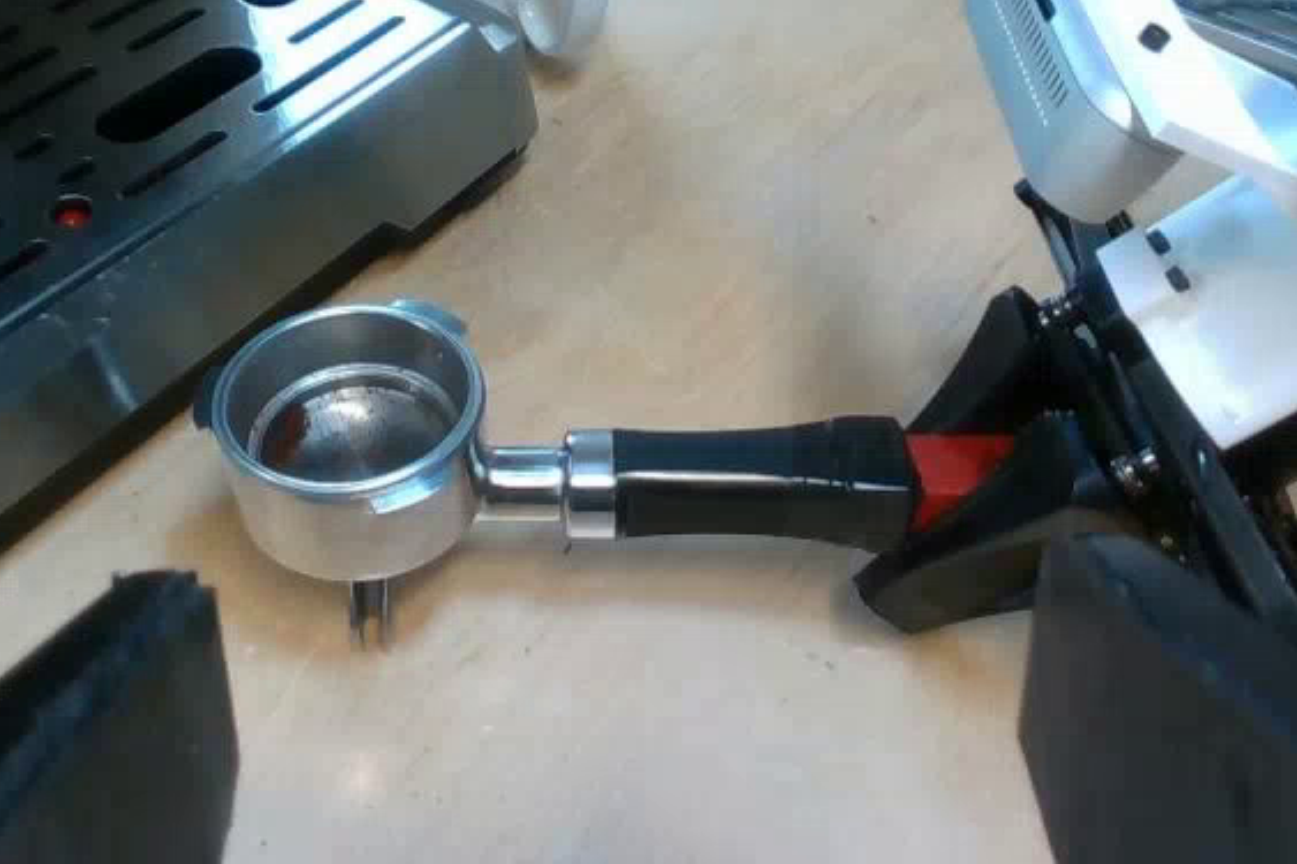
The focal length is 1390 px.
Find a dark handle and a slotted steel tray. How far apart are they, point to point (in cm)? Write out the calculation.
Dark handle: pixel (835, 482), depth ≈ 32.1 cm
Slotted steel tray: pixel (127, 127), depth ≈ 39.2 cm
Offset in the image plane ≈ 20.7 cm
Depth offset = 39.2 − 32.1 = 7.1 cm
Total distance = √(offset in the image plane² + depth offset²) = √(20.7² + 7.1²) = 21.9 cm
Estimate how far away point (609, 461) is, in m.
0.33
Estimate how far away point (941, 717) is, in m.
0.34
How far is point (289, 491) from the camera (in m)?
0.29
